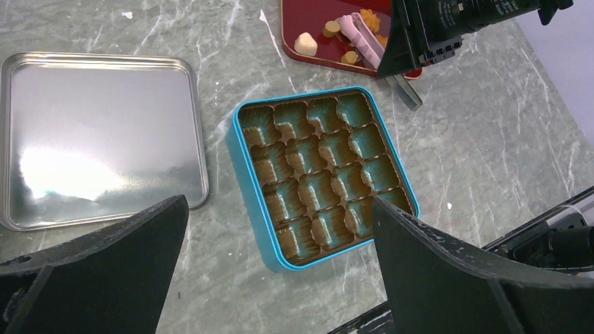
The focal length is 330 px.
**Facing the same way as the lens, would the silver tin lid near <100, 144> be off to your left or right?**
left

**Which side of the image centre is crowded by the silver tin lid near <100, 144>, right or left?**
left

